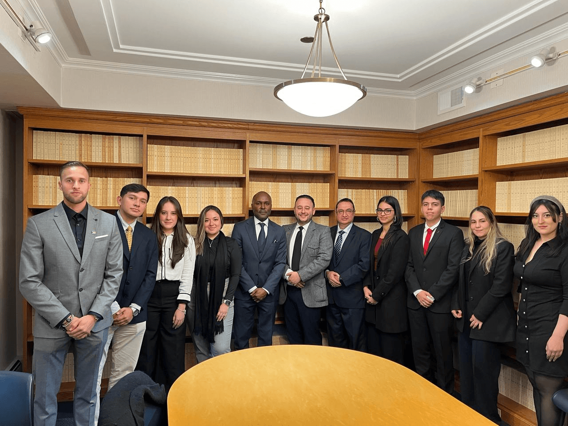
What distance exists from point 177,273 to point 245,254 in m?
0.69

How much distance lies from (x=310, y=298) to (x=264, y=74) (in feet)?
7.15

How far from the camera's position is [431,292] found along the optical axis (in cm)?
343

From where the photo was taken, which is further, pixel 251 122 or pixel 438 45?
pixel 251 122

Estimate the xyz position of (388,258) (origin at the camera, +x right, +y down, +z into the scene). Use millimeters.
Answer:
(926, 403, 3664)

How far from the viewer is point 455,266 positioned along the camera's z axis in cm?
337

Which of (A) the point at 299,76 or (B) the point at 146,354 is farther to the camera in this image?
(A) the point at 299,76

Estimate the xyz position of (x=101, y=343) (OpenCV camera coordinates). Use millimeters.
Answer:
(-1185, 848, 2686)

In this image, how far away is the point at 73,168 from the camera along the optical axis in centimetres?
250

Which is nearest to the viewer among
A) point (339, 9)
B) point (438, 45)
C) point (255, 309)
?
point (339, 9)

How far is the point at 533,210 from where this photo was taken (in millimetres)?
2791

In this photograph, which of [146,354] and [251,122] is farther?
[251,122]

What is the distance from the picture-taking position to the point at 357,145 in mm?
4559

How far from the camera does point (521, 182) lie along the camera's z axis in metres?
3.55

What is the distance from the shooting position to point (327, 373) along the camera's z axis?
2.05 m

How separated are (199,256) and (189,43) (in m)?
1.74

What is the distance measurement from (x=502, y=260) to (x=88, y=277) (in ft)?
9.39

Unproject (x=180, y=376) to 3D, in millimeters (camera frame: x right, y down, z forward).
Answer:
(-514, 817, 2061)

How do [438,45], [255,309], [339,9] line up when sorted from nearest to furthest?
1. [339,9]
2. [438,45]
3. [255,309]

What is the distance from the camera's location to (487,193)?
12.4ft

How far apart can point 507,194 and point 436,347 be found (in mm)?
1491

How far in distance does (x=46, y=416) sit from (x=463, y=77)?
416 centimetres

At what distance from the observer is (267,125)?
4289 mm
